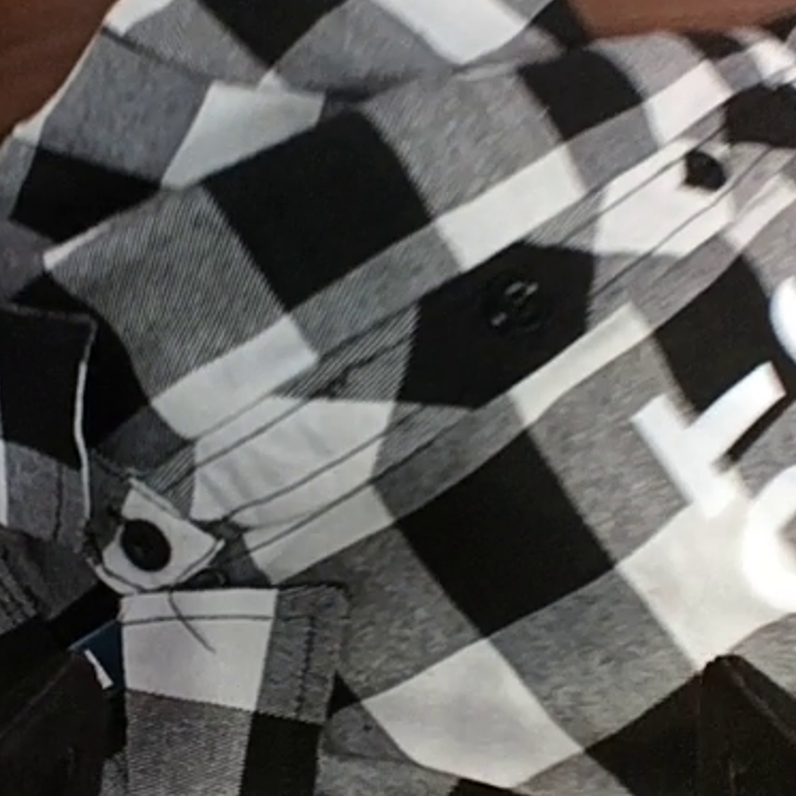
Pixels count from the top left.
How do I get the cloth at (x=464, y=370) to the location of the black button at (x=515, y=301)? Answer in camera directions: left/right, up/down, forward/back.
right: 0.4 inches, then up: 0.6 inches, then forward: 0.1 inches
Would the black button be too wide to fit between fingers spread 1 inch apart?
1) Yes
2) No
2) No
